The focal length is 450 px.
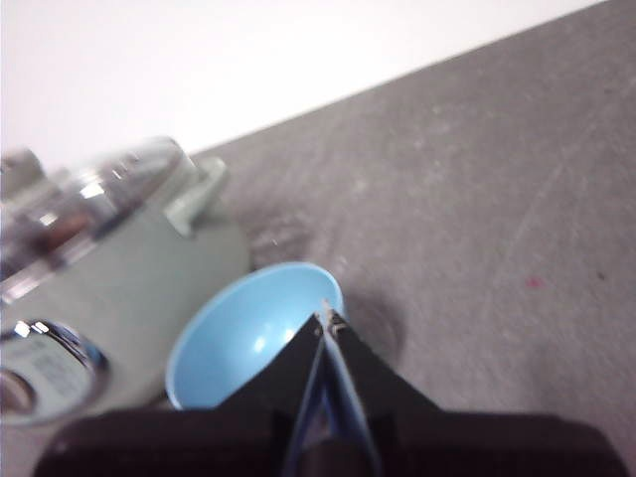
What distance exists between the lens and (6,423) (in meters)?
0.31

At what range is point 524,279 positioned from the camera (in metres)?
0.29

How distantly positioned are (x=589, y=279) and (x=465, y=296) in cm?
7.3

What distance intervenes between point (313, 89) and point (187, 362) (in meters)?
0.60

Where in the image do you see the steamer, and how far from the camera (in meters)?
(120,288), 0.296 meters

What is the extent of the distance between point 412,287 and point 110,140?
2.759 ft

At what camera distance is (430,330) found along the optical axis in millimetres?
292

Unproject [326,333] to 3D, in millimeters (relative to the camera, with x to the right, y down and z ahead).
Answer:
(0, 24, 113)

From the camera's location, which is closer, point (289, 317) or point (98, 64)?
point (289, 317)

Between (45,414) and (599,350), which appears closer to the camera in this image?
(599,350)

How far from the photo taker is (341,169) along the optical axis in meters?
0.55

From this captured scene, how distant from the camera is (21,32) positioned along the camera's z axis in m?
0.83

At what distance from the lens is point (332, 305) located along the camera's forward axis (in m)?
0.28

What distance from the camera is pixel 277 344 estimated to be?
324mm

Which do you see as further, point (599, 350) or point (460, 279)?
point (460, 279)

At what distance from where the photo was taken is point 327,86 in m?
0.78

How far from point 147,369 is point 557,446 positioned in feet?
1.02

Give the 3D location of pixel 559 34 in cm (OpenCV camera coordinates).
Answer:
(30.7, -26.7, 59.1)
